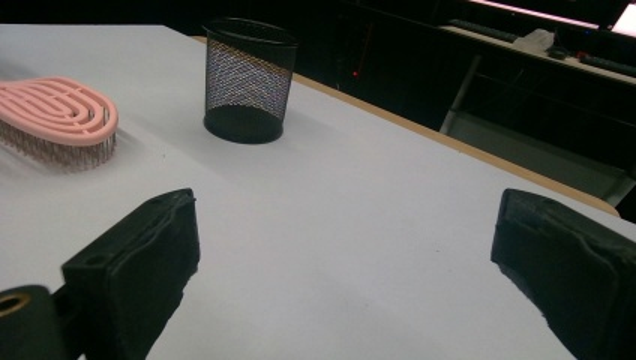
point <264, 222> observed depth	231 mm
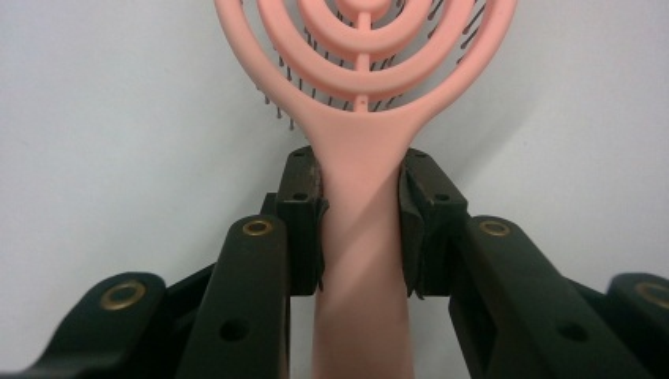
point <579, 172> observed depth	124 mm
